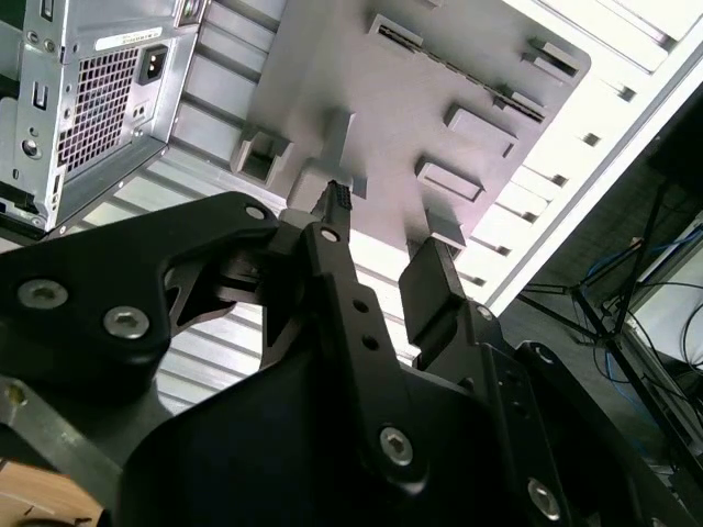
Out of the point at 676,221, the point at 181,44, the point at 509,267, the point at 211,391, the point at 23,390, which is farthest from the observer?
the point at 676,221

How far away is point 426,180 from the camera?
35.5 centimetres

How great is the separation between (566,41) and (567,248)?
3.748 feet

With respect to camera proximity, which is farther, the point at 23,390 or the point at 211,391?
the point at 211,391

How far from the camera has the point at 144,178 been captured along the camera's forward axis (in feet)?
1.26

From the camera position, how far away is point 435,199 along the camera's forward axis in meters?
0.38

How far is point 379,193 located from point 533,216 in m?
0.14

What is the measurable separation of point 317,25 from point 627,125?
25.4 cm

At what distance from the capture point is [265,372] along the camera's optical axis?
7.6cm

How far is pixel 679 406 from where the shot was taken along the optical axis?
1.02 m

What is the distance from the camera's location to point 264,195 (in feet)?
1.27

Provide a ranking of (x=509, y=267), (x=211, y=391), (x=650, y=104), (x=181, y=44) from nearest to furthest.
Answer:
(x=181, y=44) < (x=650, y=104) < (x=509, y=267) < (x=211, y=391)

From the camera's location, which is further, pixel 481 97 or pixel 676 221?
pixel 676 221

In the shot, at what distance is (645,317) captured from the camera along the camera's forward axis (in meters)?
1.27

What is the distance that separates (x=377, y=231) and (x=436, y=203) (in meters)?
0.06

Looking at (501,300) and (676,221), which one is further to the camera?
(676,221)

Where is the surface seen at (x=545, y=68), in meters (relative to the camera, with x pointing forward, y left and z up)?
(0.298, -0.135, 0.132)

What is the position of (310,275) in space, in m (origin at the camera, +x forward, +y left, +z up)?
(0.103, 0.009, -0.004)

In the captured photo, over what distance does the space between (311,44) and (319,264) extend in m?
0.27

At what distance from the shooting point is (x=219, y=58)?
330 millimetres

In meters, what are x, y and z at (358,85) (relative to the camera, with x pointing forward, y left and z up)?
(0.329, -0.006, 0.133)

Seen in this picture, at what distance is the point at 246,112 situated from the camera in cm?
35.0

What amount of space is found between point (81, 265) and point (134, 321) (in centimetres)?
1.6
